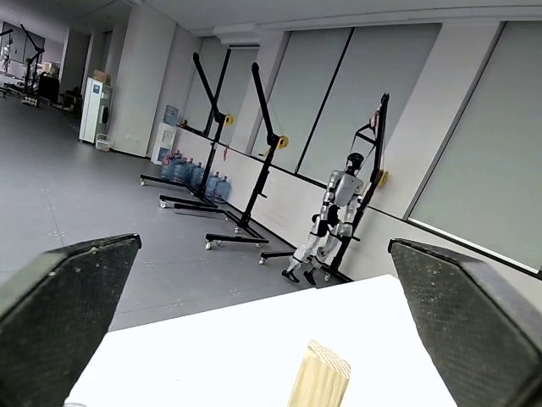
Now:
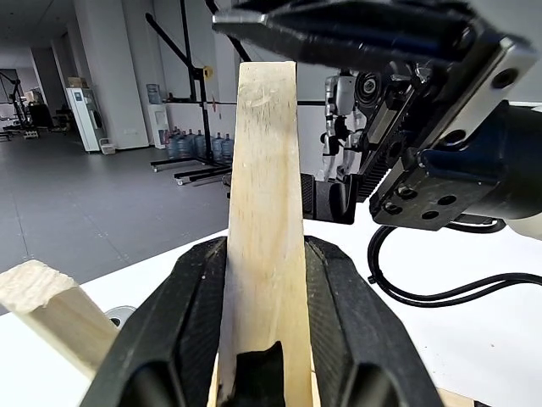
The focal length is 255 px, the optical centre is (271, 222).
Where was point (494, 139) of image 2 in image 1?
out of view
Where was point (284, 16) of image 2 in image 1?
moved
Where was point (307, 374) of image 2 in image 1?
out of view
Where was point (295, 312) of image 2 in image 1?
out of view
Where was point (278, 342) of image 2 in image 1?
out of view
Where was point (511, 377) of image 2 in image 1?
out of view
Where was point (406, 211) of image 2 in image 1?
out of view
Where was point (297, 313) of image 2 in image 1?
out of view
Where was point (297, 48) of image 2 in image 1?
moved
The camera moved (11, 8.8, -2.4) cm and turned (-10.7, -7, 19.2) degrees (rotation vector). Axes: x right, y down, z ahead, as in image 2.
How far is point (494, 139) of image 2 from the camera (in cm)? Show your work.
In image 1: out of view, so can't triangulate
Depth ≈ 10.3 cm
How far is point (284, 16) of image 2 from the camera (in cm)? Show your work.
In image 1: it moved, so can't triangulate
Depth ≈ 7.0 cm
